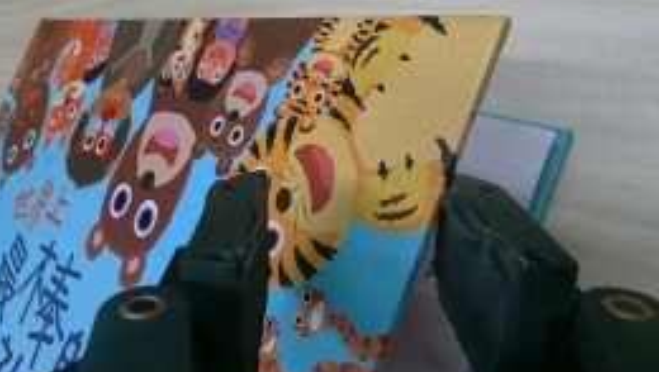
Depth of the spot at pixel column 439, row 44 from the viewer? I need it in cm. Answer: 11
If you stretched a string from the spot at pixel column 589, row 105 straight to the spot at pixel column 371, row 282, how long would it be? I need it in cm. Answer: 9
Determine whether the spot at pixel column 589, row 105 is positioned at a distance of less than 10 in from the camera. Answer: Yes.
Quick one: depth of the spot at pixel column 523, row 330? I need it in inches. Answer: 3
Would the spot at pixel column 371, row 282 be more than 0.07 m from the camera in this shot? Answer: Yes.
